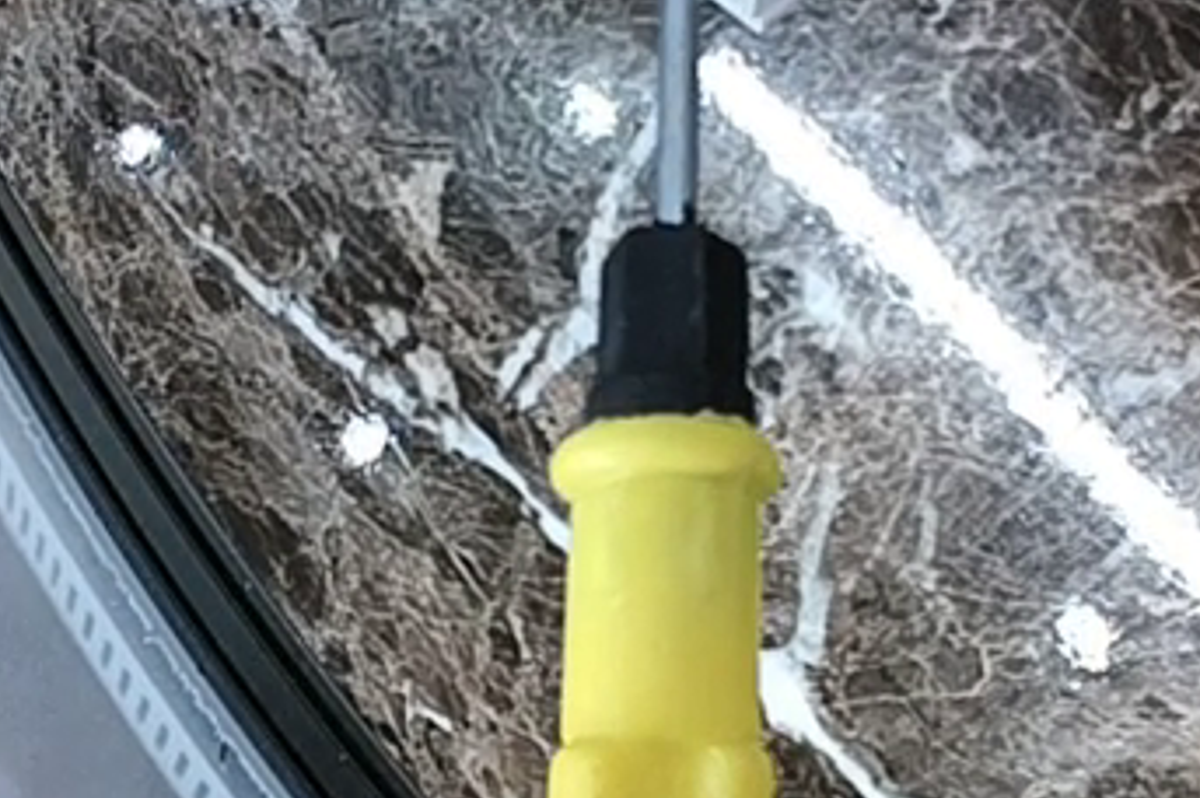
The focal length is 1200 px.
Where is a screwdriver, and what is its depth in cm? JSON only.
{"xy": [659, 792], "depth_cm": 7.8}
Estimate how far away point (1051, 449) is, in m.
0.152
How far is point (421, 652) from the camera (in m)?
0.243
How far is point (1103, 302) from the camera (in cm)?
14.3
